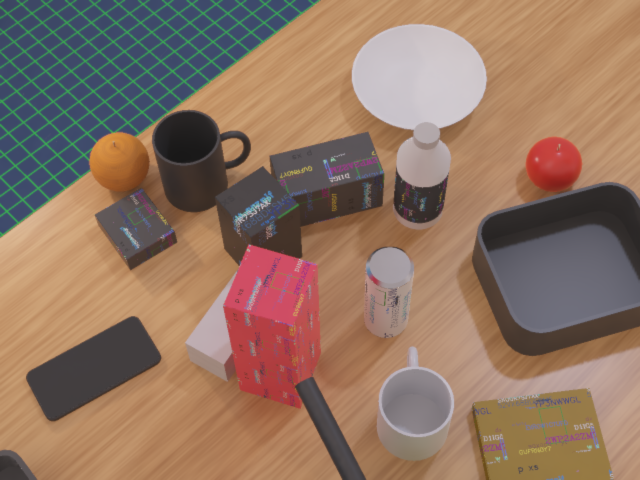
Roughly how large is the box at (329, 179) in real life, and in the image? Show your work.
True span ~ 12.0 cm
Opposite edges: (286, 190), (381, 167)
Span in pixels = sqrt((381 - 286)**2 + (190 - 167)**2) = 98 px
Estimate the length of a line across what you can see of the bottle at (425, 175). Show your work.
True span ~ 6.0 cm
Opposite edges: (396, 173), (447, 178)
Span in pixels = sqrt((447 - 396)**2 + (178 - 173)**2) = 51 px
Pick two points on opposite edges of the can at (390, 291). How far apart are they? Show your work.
True span ~ 5.0 cm
Opposite edges: (365, 290), (410, 293)
Span in pixels = sqrt((410 - 365)**2 + (293 - 290)**2) = 45 px
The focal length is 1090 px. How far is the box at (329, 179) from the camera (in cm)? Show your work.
Depth = focal length * true span / span in pixels = 1090 * 12.0 / 98 = 133.5 cm
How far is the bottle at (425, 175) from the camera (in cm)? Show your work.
Depth = focal length * true span / span in pixels = 1090 * 6.0 / 51 = 128.2 cm
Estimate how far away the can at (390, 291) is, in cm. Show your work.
Depth = focal length * true span / span in pixels = 1090 * 5.0 / 45 = 121.1 cm
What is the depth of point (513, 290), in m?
1.326
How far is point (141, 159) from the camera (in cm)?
137.3
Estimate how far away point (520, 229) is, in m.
1.363
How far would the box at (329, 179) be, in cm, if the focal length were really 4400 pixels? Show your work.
Depth = focal length * true span / span in pixels = 4400 * 12.0 / 98 = 538.8 cm
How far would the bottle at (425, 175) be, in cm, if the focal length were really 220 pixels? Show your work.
Depth = focal length * true span / span in pixels = 220 * 6.0 / 51 = 25.9 cm
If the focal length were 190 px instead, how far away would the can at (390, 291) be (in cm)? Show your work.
Depth = focal length * true span / span in pixels = 190 * 5.0 / 45 = 21.1 cm
